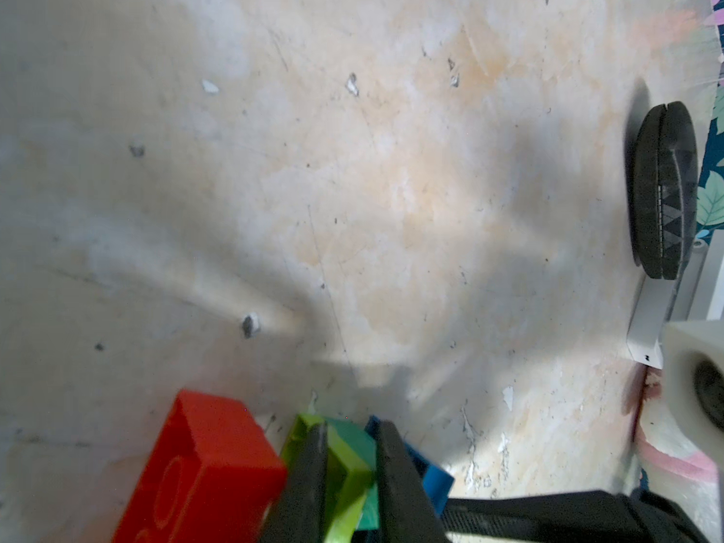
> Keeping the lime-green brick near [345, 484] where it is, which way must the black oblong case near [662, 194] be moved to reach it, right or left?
Left.
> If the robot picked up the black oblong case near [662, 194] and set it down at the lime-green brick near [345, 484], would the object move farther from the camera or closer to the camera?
Closer.
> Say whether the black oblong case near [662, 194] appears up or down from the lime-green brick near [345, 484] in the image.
Up.
